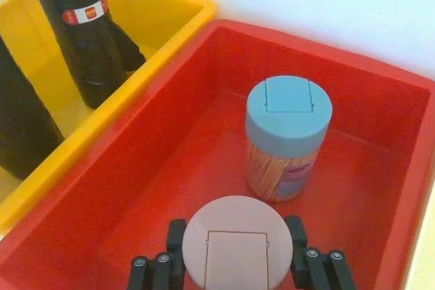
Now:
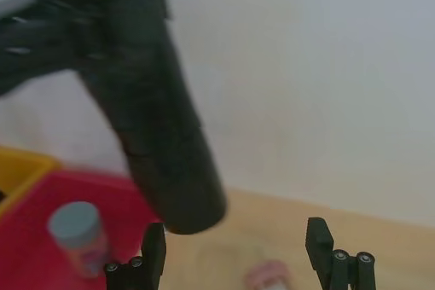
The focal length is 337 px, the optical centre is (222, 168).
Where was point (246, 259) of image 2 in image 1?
out of view
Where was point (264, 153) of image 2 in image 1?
out of view
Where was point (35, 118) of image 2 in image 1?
out of view
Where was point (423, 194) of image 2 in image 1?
out of view
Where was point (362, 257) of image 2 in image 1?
on the gripper
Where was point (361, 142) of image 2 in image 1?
out of view
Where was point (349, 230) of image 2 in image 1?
out of view
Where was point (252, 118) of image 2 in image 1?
out of view
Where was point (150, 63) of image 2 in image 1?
out of view
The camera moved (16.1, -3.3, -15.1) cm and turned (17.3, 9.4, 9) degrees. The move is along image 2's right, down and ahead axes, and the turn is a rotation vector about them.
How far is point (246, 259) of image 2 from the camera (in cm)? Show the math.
Match in image 1: out of view, so can't triangulate
Depth ≈ 40.6 cm
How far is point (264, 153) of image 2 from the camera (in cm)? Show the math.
Match in image 1: out of view, so can't triangulate
Depth ≈ 35.7 cm
